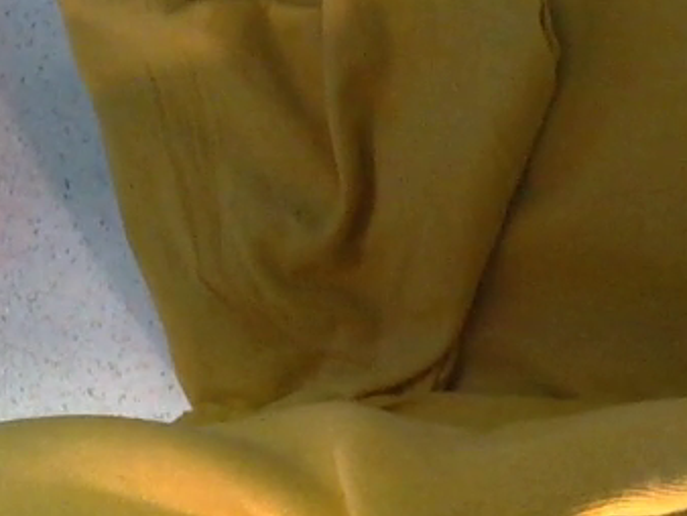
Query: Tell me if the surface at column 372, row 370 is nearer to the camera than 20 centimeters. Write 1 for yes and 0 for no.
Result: 0
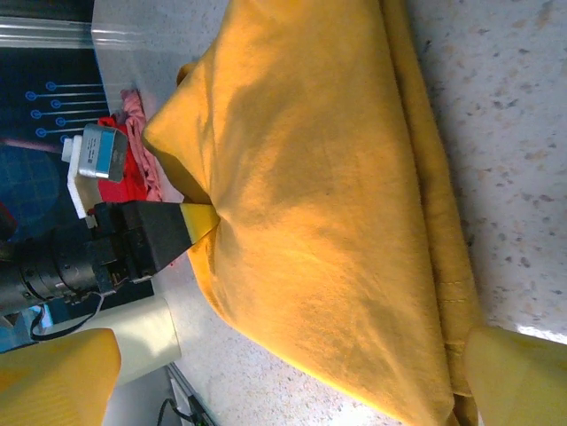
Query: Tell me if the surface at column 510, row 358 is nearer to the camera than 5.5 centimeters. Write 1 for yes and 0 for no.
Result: 0
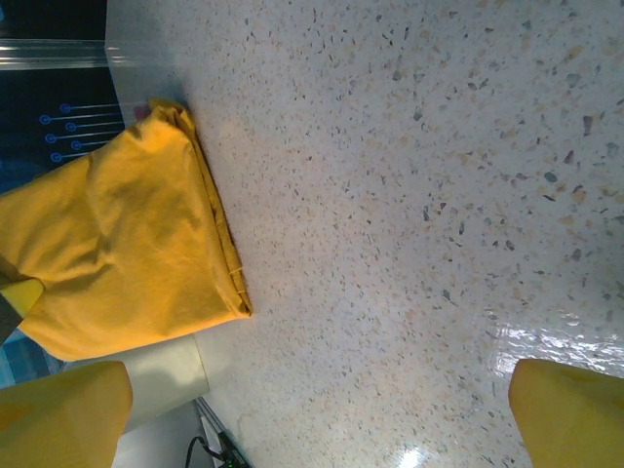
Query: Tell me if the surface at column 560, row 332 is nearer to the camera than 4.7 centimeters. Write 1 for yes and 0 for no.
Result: 0
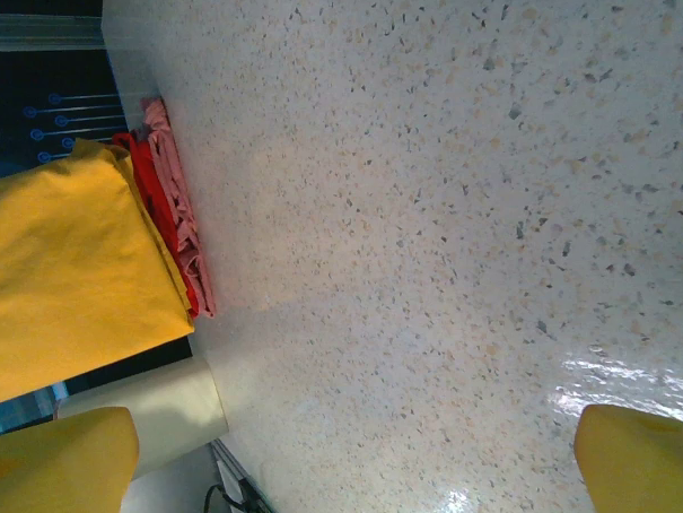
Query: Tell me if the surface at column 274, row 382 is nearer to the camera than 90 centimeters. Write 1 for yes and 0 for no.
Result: 1
